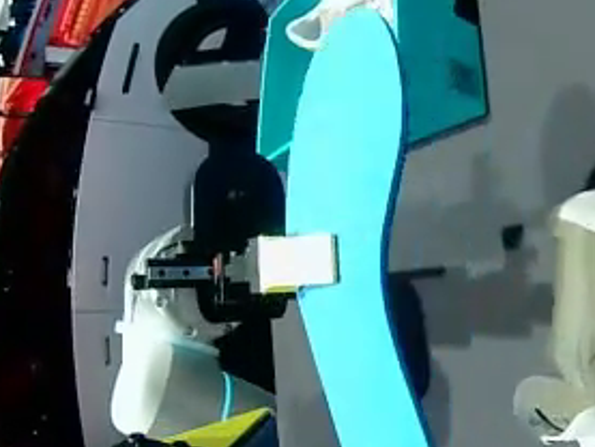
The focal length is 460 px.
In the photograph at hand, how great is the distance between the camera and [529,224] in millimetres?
433

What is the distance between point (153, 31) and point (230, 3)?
1.965 feet

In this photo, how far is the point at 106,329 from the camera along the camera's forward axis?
233.3 centimetres

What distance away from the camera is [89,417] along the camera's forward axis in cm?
220.4

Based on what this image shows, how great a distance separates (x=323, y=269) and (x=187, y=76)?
2.344 ft

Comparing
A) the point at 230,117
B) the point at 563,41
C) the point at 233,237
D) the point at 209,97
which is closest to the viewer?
the point at 233,237

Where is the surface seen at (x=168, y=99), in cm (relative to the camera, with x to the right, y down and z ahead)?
(-27.2, -24.5, 88.2)

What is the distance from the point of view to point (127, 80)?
101.56 inches

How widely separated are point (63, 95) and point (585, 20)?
277.5 cm

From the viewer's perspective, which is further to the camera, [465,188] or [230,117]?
[230,117]

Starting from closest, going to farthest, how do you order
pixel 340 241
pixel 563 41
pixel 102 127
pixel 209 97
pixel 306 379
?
pixel 340 241, pixel 563 41, pixel 306 379, pixel 209 97, pixel 102 127

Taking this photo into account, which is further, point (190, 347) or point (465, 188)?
point (465, 188)

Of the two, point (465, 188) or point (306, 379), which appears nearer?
point (465, 188)

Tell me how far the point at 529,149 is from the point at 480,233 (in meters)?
0.12

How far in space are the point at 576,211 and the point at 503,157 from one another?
21.1 cm

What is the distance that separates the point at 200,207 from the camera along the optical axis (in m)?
0.29

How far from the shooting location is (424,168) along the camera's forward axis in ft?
1.95

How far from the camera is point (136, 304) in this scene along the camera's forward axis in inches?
16.63

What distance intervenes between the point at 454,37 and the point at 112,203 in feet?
7.65

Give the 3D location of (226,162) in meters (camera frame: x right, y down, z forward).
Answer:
(-0.049, -0.041, 0.303)

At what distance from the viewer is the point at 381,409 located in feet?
0.60

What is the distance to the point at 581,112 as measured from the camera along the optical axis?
0.38 metres

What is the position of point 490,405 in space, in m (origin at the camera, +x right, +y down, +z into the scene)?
(0.212, 0.209, 0.456)
